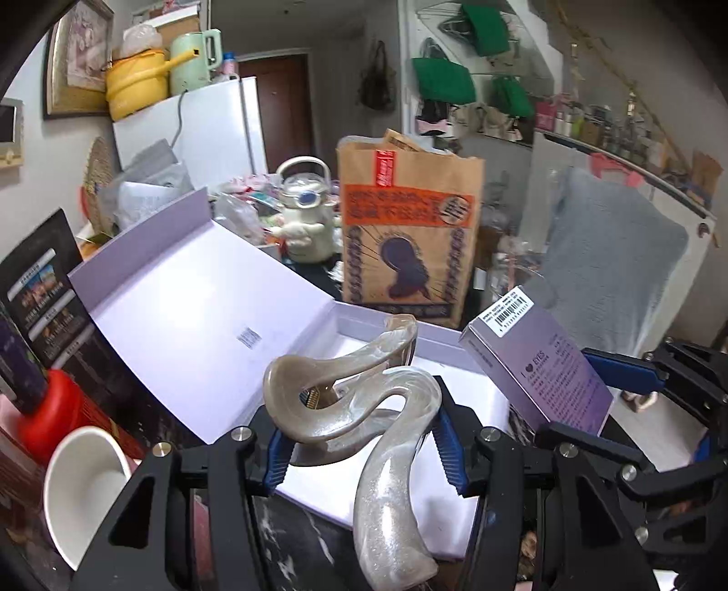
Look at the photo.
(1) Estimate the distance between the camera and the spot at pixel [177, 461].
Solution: From the viewpoint of this photo, the spot at pixel [177, 461] is 0.062m away.
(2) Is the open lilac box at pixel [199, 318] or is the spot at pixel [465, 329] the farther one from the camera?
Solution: Seen from the camera, of the open lilac box at pixel [199, 318] and the spot at pixel [465, 329] the further one is the open lilac box at pixel [199, 318].
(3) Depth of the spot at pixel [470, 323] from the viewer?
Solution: The spot at pixel [470, 323] has a depth from the camera of 0.120m.
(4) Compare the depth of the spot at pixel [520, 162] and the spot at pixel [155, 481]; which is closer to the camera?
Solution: Comparing the spot at pixel [520, 162] with the spot at pixel [155, 481], the nearer to the camera is the spot at pixel [155, 481].
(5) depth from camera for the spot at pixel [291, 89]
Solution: The camera is separated from the spot at pixel [291, 89] by 2.759m.
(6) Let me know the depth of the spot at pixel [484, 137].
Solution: The depth at the spot at pixel [484, 137] is 1.821m.
